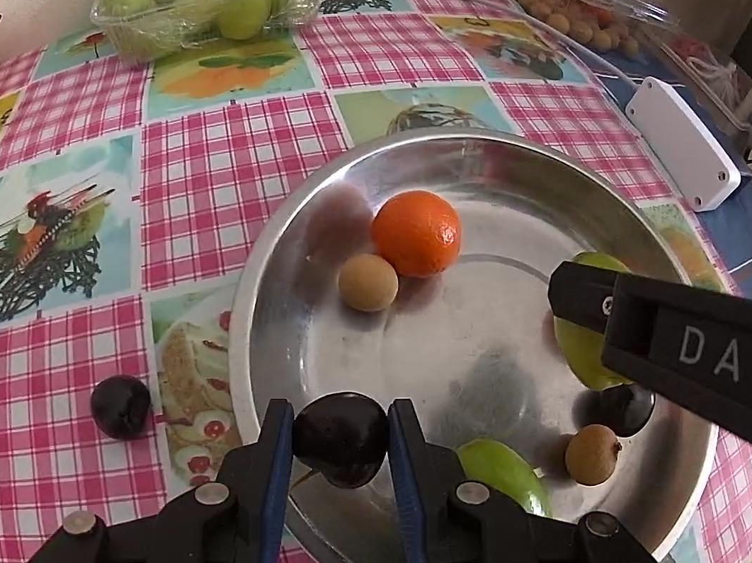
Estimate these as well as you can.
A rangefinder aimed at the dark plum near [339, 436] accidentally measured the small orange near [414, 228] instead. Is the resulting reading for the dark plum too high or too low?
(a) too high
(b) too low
(a) too high

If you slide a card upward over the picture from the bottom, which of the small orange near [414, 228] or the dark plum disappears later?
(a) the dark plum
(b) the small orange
(b) the small orange

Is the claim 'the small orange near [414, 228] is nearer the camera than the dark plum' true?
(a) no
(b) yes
(a) no

